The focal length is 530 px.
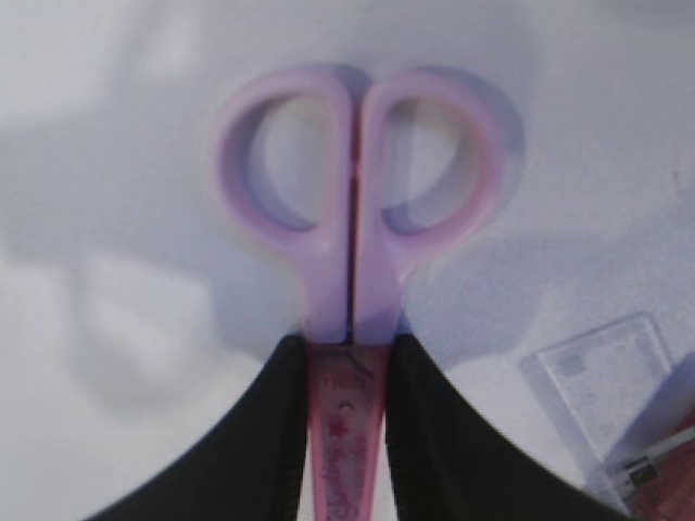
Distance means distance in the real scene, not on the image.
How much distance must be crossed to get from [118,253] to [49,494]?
7.7 cm

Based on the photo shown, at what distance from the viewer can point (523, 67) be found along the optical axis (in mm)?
93

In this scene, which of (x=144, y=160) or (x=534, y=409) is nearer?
(x=144, y=160)

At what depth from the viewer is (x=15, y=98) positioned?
0.318ft

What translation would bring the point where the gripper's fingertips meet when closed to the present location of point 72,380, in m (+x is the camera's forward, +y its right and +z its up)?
(0.003, -0.063, -0.007)

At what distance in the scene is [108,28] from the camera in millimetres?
92

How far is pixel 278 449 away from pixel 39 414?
0.271ft

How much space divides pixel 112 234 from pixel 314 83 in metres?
0.052

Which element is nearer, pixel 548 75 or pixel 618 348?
pixel 548 75

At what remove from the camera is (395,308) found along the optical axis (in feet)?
0.359

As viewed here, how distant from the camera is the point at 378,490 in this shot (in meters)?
0.137

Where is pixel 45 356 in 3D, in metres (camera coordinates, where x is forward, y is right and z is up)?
(0.121, -0.069, -0.026)

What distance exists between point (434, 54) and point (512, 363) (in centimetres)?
6.9

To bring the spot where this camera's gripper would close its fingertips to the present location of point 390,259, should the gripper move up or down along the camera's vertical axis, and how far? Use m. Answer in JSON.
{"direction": "up", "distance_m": 0.021}

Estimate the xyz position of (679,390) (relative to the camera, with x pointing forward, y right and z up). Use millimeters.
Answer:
(121, 74, -34)

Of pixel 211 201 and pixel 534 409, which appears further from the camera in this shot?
pixel 534 409

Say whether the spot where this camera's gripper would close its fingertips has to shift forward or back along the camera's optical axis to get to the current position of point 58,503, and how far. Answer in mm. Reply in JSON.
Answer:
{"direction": "forward", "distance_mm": 20}

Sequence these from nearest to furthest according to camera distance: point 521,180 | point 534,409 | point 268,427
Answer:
point 268,427 < point 521,180 < point 534,409

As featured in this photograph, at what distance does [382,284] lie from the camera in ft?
0.345

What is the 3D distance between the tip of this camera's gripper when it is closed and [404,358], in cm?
2.1

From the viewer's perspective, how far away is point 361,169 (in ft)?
0.317

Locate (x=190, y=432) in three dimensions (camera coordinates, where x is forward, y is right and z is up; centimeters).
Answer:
(13.0, -3.8, -4.7)

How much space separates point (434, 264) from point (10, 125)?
8.5 centimetres

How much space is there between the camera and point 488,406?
12.5 centimetres

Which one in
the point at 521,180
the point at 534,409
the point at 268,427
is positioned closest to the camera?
the point at 268,427

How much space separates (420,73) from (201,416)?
3.64 inches

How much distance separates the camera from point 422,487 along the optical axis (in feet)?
0.258
